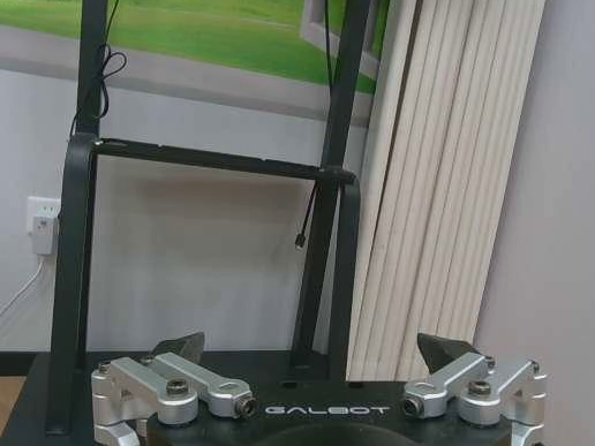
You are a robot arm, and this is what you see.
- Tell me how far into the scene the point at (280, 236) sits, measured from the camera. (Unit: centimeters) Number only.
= 115.8
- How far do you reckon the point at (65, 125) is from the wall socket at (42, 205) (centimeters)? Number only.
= 18.4
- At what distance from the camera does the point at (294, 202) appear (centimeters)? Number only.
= 114.8
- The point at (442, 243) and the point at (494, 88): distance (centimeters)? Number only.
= 38.5
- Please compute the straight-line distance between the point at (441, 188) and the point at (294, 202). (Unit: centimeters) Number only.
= 35.7
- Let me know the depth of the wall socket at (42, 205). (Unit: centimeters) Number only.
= 97.8
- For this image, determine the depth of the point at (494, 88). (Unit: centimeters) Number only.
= 106.7
